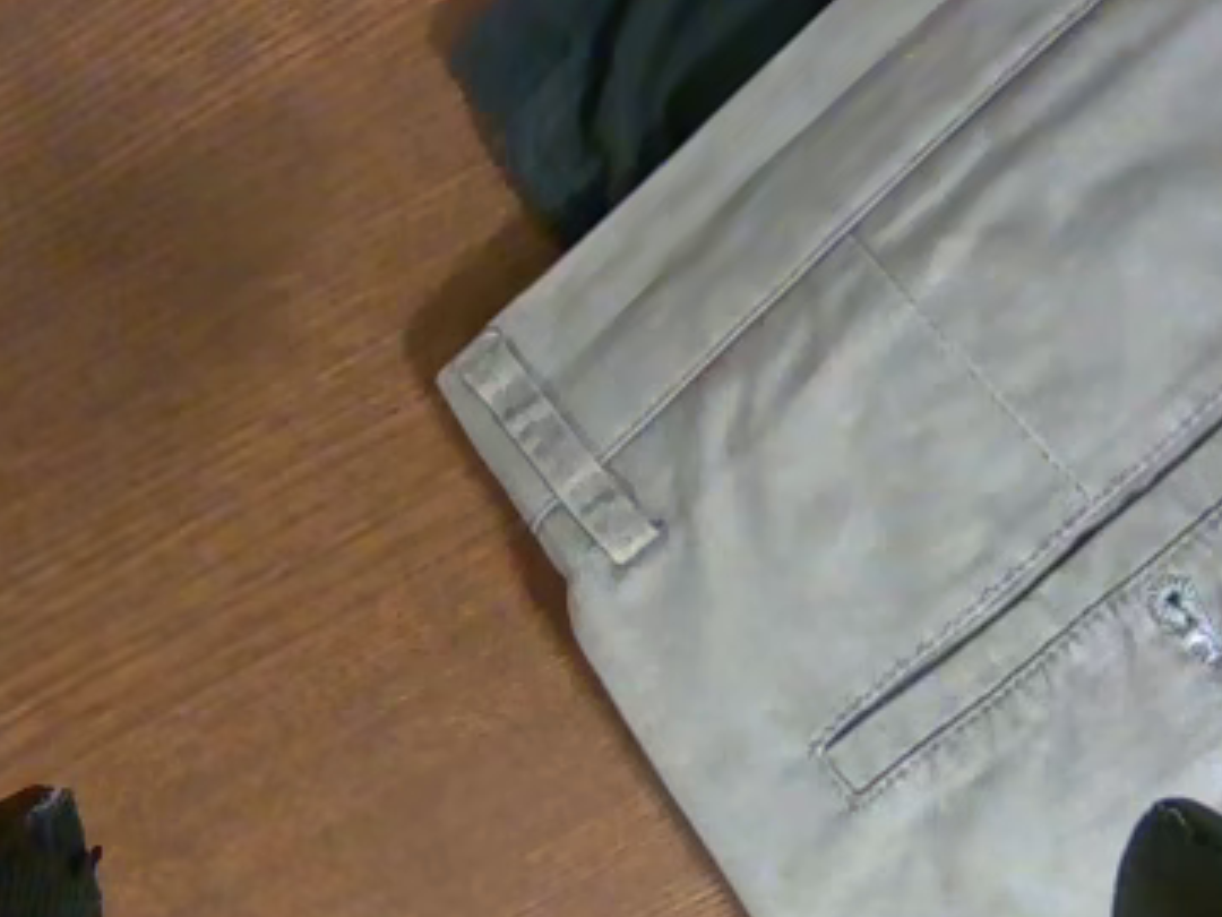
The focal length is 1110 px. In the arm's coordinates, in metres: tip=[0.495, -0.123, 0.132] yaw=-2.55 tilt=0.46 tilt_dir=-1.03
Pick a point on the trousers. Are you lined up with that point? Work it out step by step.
Trousers: pixel (1084, 419)
Where the gripper would land: (590, 643)
Gap right in the image ≈ 0.090 m
Gap up in the image ≈ 0.044 m
Image right, in the arm's axes = (cos(yaw), sin(yaw)) = (cos(-2.55), sin(-2.55)) = (-0.830, -0.558)
Image up, in the arm's axes = (-sin(yaw), cos(yaw)) = (0.558, -0.830)
Move = gap right × image right + gap up × image up = 0.090 × (-0.830, -0.558) + 0.044 × (0.558, -0.830) = (-0.050, -0.087) m
Goal = tip + move = (0.495, -0.123) + (-0.050, -0.087) = (0.445, -0.210) m
Distance to move = √((-0.050)² + (-0.087)²) = 0.100 m
Lined up (within 0.02 m)? 0.100 ≥ 0.02, so no
